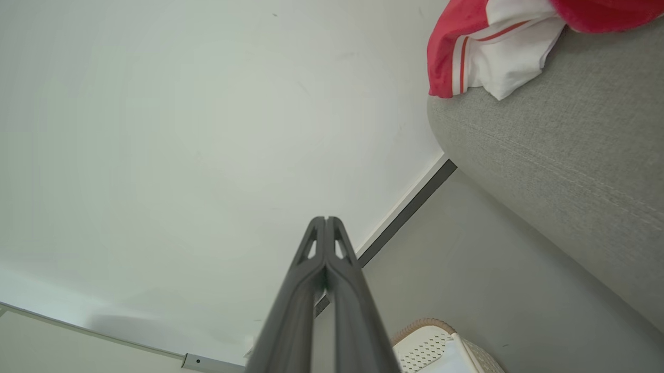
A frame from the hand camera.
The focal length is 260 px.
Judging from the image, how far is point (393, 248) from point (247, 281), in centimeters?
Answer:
49.8 centimeters.
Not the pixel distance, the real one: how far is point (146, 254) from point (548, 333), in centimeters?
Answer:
99.0 centimeters.
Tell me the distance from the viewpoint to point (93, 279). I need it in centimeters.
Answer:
78.9 centimeters.
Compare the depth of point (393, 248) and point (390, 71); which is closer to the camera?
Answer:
Point (390, 71).
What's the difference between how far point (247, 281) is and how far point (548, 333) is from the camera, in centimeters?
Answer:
46.9 centimeters.
